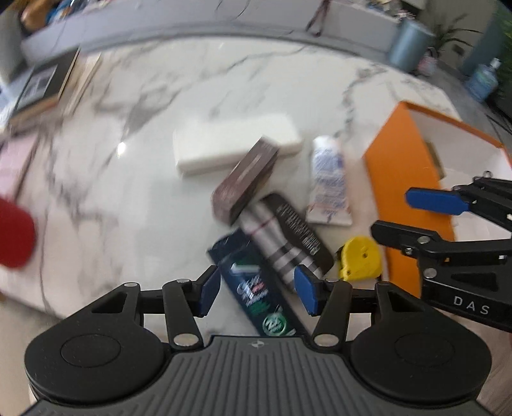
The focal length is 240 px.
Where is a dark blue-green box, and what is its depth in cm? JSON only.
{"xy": [256, 298], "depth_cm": 21.4}
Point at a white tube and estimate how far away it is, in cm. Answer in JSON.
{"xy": [330, 182], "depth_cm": 28.3}
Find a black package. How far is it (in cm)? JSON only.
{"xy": [282, 237], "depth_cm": 24.6}
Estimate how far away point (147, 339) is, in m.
0.057
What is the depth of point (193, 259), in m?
0.251
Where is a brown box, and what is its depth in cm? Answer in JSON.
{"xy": [245, 179], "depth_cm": 22.8}
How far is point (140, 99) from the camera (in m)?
0.342
